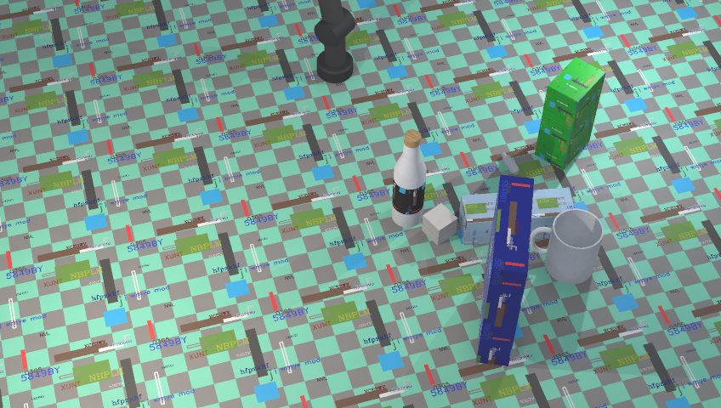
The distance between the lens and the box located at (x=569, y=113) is 235 centimetres.
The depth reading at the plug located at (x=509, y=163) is 246 centimetres.
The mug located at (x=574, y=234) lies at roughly 233 centimetres from the camera.
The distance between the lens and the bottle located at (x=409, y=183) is 227 centimetres.
